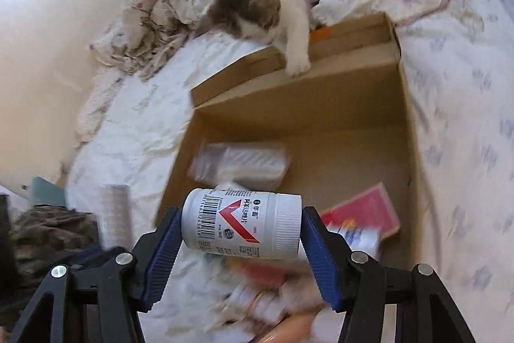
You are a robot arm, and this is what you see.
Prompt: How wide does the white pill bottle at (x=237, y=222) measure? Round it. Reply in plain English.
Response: From the image, the width of the white pill bottle at (x=237, y=222) is estimated at 3 cm.

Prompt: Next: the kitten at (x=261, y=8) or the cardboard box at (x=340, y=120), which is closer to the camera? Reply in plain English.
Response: Out of the kitten at (x=261, y=8) and the cardboard box at (x=340, y=120), closest to the camera is the kitten.

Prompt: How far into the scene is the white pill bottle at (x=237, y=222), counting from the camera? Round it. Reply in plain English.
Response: The white pill bottle at (x=237, y=222) sits 11 cm from the camera.

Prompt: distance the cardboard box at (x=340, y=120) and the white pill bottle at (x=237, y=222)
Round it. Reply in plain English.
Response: As the crow flies, the cardboard box at (x=340, y=120) to the white pill bottle at (x=237, y=222) is 21 cm.

